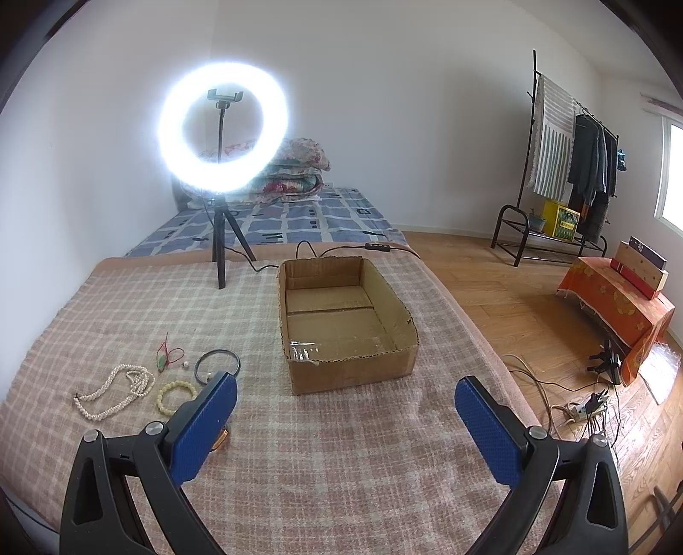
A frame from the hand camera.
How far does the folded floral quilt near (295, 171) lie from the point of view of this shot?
1.1 meters

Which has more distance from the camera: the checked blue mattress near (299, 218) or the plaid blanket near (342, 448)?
The checked blue mattress

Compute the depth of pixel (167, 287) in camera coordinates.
0.5 meters

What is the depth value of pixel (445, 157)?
1.6 meters

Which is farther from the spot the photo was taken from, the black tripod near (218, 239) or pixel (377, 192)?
Pixel (377, 192)

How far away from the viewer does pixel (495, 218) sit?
1.9 meters

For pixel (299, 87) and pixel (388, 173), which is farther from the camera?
Pixel (388, 173)

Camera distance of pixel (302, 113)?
1.4 meters

